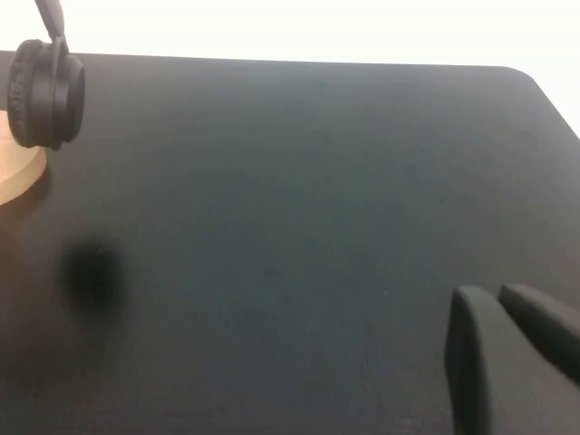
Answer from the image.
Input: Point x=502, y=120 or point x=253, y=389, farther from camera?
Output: point x=502, y=120
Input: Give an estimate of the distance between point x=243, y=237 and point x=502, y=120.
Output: 32.3 centimetres
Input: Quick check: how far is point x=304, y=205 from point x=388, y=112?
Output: 18.2 centimetres
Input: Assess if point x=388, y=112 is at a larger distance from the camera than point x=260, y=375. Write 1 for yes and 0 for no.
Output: 1
